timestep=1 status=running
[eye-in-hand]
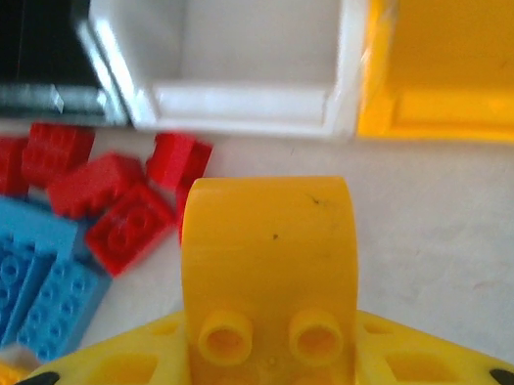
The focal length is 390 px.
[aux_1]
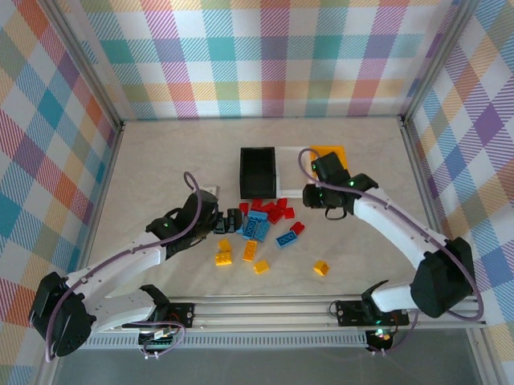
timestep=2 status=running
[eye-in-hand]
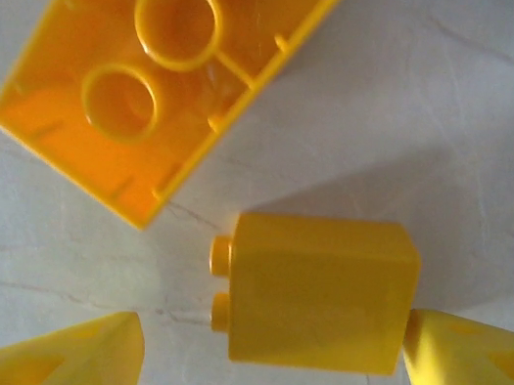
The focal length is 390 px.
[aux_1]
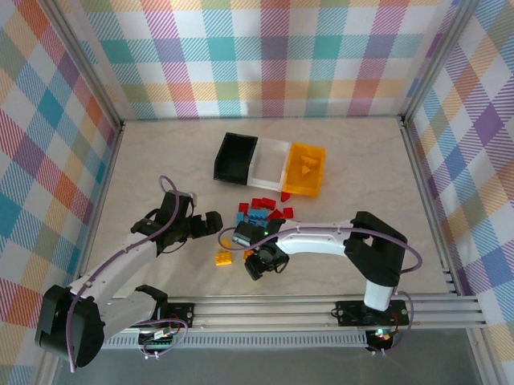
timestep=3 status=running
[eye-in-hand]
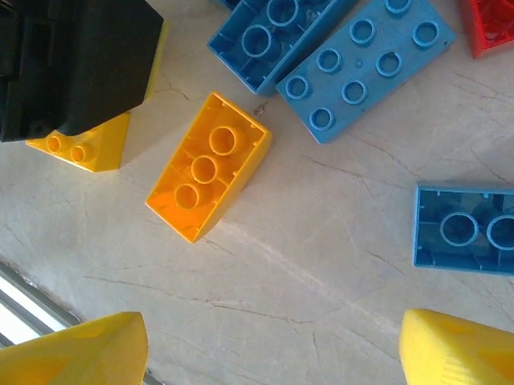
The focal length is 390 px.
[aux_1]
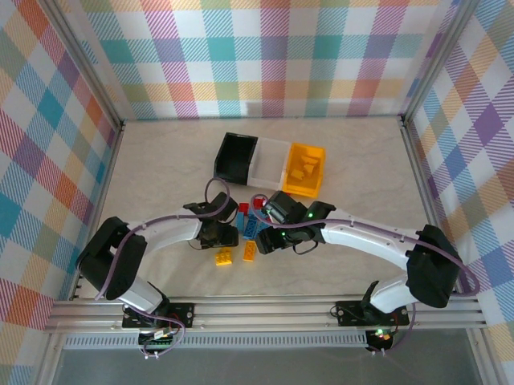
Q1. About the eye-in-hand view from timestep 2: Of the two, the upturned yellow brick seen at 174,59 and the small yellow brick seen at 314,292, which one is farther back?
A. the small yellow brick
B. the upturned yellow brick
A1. A

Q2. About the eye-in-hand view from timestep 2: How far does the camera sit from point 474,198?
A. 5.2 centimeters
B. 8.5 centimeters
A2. B

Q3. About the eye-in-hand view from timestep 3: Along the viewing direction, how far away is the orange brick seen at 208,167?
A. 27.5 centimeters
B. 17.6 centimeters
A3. B

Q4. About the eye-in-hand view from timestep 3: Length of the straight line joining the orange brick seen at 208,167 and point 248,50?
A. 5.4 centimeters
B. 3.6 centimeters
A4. A

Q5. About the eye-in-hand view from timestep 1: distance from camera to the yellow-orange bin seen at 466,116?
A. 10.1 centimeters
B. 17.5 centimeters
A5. B

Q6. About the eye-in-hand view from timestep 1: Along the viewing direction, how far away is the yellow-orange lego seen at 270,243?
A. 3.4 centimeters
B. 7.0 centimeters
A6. B

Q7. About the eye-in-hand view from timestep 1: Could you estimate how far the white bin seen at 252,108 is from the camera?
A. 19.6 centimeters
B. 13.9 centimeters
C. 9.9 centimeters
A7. A

